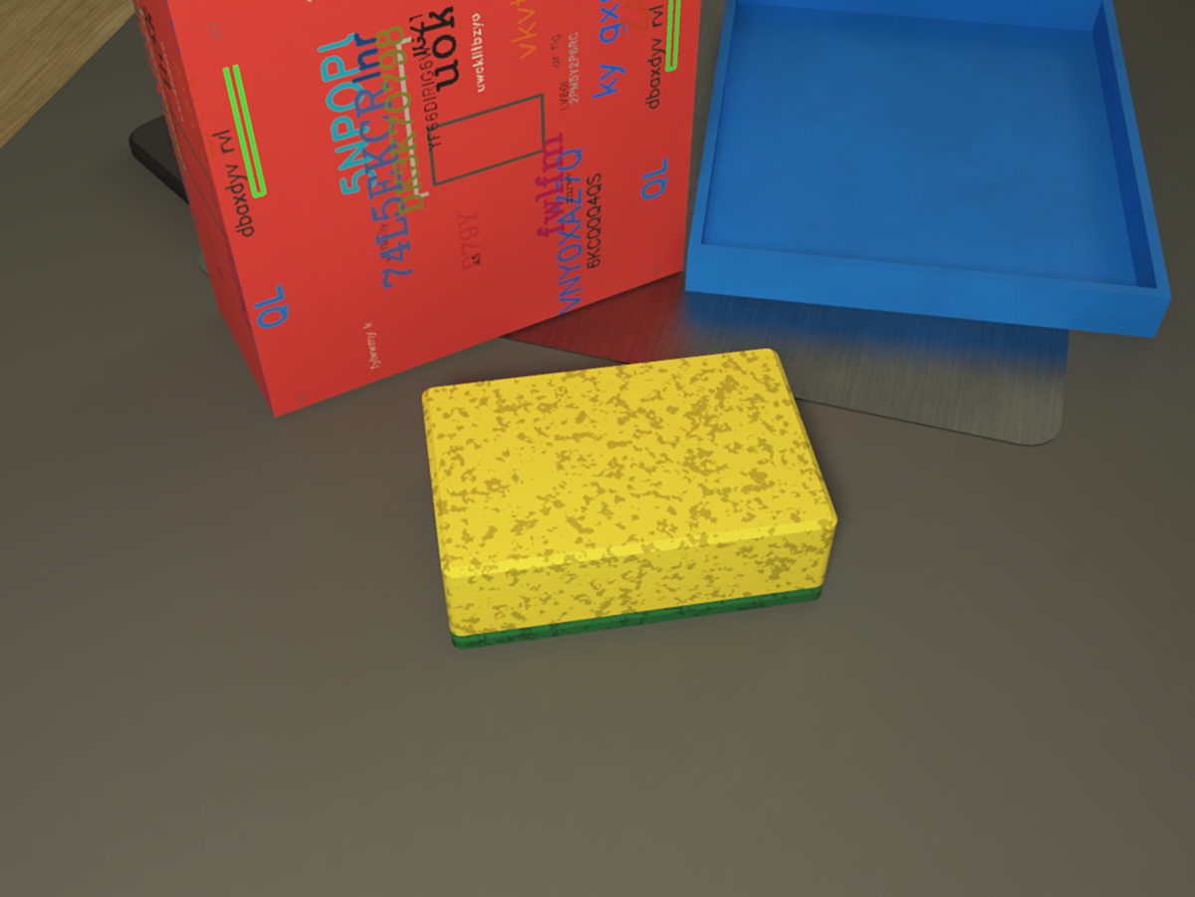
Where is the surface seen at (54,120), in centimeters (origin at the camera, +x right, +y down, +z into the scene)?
(-22.5, -13.6, 56.0)

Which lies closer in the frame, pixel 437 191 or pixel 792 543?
pixel 792 543

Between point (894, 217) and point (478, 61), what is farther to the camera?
point (894, 217)

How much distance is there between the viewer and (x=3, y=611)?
15.68 inches

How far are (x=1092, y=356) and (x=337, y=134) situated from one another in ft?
0.878

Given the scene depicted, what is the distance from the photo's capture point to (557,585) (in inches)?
14.70

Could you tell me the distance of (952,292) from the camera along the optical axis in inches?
18.65

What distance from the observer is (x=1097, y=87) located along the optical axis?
1.877ft

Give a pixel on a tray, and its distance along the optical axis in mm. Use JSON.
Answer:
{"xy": [929, 163], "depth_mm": 536}

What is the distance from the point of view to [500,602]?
0.375 metres

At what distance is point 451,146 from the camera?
407 mm

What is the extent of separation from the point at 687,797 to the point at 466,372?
173 mm

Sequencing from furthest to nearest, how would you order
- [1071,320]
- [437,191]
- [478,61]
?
[1071,320], [437,191], [478,61]

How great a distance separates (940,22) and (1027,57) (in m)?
0.043

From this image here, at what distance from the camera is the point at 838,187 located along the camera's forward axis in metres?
0.526

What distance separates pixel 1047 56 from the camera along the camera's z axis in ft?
1.927

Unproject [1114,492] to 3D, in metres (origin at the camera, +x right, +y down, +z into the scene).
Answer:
(0.165, 0.014, 0.430)

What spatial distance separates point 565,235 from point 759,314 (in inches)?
3.06
